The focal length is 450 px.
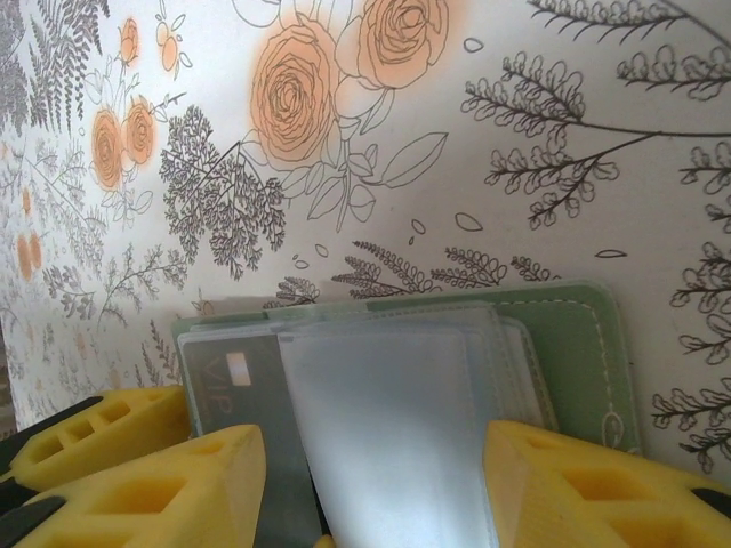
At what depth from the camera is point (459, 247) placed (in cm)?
10.0

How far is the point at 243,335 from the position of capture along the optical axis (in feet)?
0.467

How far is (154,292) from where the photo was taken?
208 mm

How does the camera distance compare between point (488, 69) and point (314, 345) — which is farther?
point (314, 345)

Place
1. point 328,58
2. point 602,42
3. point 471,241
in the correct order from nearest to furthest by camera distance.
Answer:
point 602,42 < point 471,241 < point 328,58

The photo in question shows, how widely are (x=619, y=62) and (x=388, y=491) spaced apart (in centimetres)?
10.5

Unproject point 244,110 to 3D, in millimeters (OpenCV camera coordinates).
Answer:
(-41, -54, 146)

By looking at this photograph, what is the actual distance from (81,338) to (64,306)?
35 millimetres

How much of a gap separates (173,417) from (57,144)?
0.678ft

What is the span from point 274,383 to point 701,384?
107 millimetres

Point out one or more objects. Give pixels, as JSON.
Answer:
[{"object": "raised clear sleeve leaf", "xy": [387, 411]}]

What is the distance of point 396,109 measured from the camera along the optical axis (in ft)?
0.350

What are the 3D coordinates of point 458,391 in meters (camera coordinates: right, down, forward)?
(0.019, 0.025, 0.096)

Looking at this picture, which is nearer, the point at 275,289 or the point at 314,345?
the point at 314,345

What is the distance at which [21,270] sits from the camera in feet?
1.256

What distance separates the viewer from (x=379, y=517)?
0.376 feet

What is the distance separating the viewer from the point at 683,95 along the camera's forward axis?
0.070 m

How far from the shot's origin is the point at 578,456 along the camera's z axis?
7.3 cm
